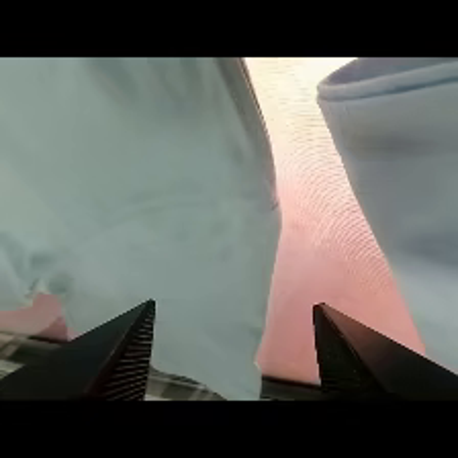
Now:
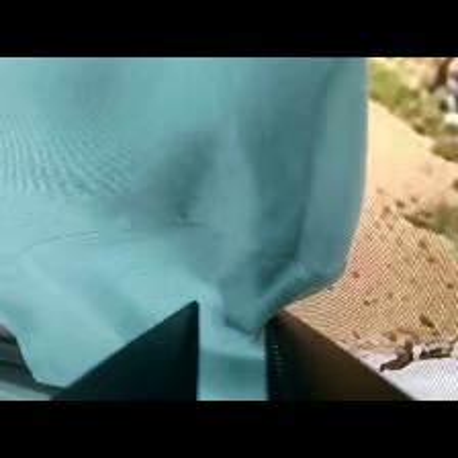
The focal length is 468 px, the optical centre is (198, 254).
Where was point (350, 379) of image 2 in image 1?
on the gripper
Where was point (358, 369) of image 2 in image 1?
on the gripper
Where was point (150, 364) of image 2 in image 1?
on the gripper
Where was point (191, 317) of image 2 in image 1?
on the gripper
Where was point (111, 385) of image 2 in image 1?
on the gripper
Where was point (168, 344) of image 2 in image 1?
on the gripper
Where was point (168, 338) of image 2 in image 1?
on the gripper
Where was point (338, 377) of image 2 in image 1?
on the gripper
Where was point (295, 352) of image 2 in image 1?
on the gripper
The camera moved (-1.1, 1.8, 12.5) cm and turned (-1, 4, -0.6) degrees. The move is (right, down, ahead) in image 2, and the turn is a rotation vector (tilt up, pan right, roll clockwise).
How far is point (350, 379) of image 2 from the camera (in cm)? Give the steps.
Same point in image 1: it moves with the camera, so can't triangulate
Estimated depth ≈ 10.5 cm
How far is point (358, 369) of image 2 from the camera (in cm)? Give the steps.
Same point in image 1: it moves with the camera, so can't triangulate
Estimated depth ≈ 11.1 cm
